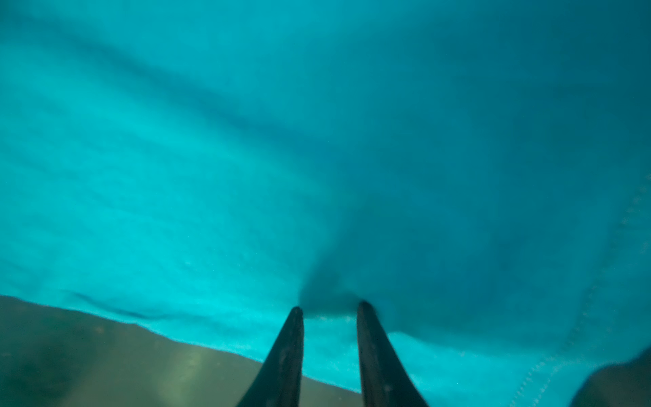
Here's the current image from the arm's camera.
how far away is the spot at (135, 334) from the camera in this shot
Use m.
0.126 m

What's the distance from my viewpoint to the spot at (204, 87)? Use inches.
2.5 in

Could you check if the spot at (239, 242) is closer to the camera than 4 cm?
No

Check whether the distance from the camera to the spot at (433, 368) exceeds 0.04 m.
Yes

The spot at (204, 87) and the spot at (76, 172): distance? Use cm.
5.9 cm

